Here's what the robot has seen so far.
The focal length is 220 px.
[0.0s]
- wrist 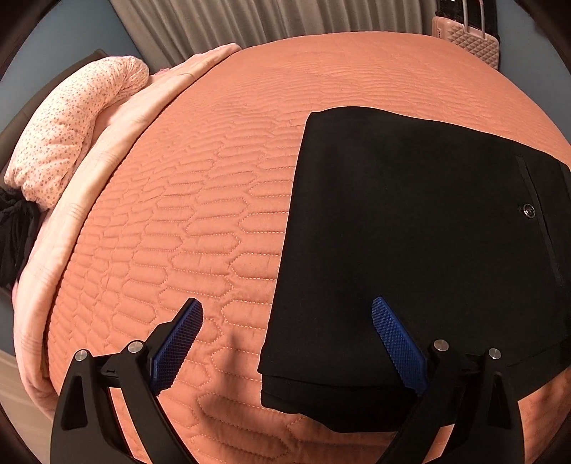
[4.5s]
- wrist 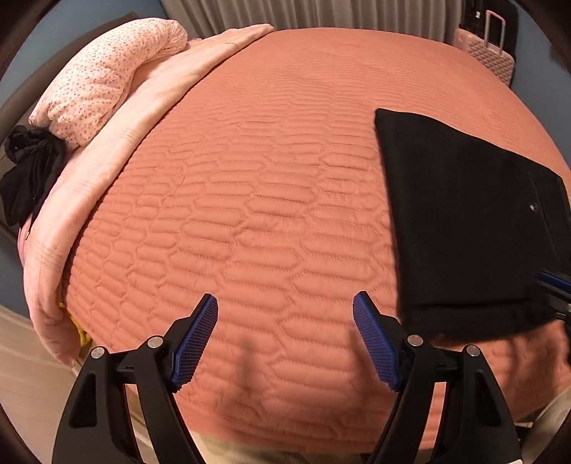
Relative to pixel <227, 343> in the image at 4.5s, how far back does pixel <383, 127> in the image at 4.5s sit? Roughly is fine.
9 centimetres
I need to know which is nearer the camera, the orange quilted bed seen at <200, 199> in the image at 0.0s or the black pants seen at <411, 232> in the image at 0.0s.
the black pants
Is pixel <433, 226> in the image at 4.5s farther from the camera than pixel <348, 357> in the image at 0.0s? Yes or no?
yes
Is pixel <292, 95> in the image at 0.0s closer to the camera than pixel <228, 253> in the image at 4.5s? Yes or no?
no
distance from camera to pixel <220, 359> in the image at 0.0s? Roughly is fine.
13 centimetres
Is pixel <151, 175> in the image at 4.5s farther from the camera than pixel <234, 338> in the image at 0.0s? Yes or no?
yes
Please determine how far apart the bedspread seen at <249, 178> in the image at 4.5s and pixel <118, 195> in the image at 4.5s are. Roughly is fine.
21 centimetres
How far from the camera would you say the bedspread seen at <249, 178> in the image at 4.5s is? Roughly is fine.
22 centimetres
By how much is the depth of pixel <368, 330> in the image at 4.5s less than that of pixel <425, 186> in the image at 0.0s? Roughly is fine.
6 centimetres
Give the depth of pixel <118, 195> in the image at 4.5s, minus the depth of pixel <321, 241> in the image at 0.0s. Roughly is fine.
10 centimetres
